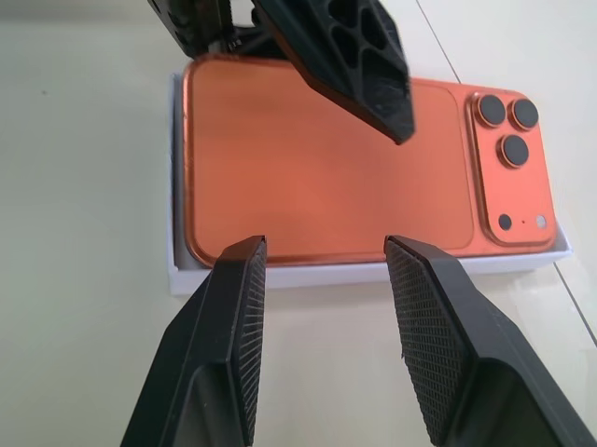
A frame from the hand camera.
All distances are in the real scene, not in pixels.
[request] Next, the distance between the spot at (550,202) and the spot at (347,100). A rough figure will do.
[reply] about 14 cm
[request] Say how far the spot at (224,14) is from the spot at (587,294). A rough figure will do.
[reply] about 22 cm
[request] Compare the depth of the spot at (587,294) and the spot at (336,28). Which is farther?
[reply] the spot at (587,294)
